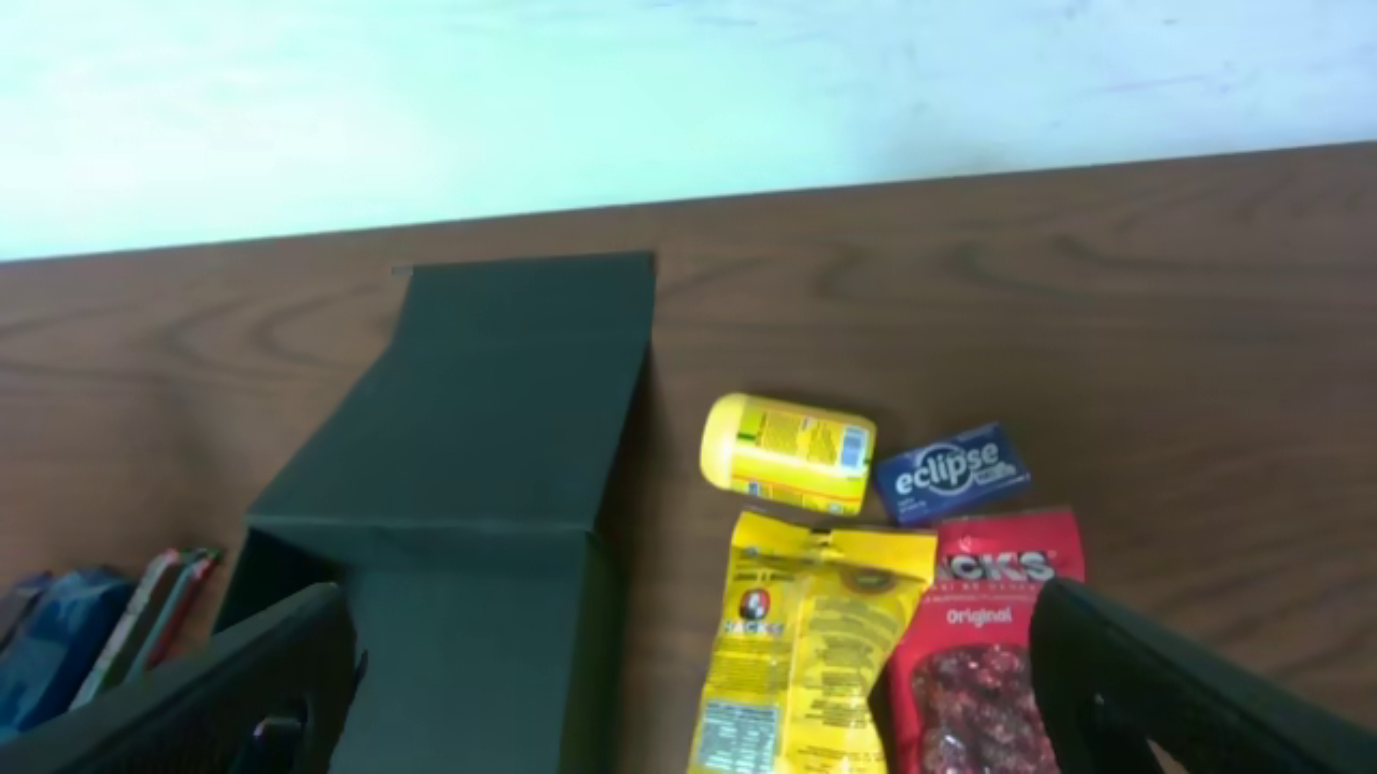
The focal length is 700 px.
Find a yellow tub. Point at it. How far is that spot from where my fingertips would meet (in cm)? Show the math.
Where the fingertips would meet: pixel (680, 639), depth: about 9.5 cm
Yellow tub: pixel (786, 450), depth: about 37.7 cm
Ahead = object depth - fingertip depth = 37.7 - 9.5 = 28.2 cm
Right of the fingertips: about 5.6 cm
Down from the fingertips: about 0.1 cm
Straight-line distance = sqrt(ahead^2 + right^2 + down^2) = sqrt(28.2^2 + 5.6^2 + 0.1^2) = 28.8 cm
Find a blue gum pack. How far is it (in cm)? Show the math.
Pixel: (954, 467)
Edges: (880, 500), (1017, 454)
Size in the image = sqrt((1017 - 880)^2 + (500 - 454)^2) = 145 px
Physical size: about 8.0 cm
Depth = focal length * physical size / size in the image = 700 * 8.0 / 145 = 38.6 cm
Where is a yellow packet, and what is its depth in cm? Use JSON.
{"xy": [801, 643], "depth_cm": 33.9}
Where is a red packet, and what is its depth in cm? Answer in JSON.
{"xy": [988, 658], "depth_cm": 33.6}
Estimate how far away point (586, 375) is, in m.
0.473
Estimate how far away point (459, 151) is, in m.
0.540
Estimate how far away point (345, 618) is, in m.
0.096
